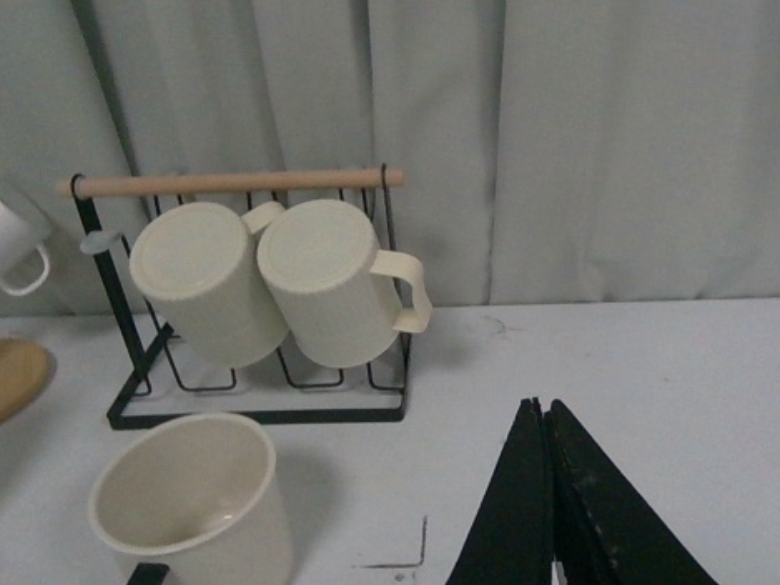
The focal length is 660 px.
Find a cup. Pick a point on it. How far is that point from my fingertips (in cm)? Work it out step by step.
Where the fingertips would meet: pixel (513, 412), depth ≈ 10.0 cm
Cup: pixel (325, 268), depth ≈ 40.1 cm
Forward = object depth - fingertip depth = 40.1 - 10.0 = 30.1 cm
Right of the fingertips ≈ -9.0 cm
Down from the fingertips ≈ -2.0 cm
Total distance = sqrt(forward^2 + right^2 + down^2) = sqrt(30.1^2 + (-9.0)^2 + (-2.0)^2) = 31.5 cm
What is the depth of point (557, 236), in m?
0.564
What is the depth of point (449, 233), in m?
0.564
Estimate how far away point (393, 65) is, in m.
0.463
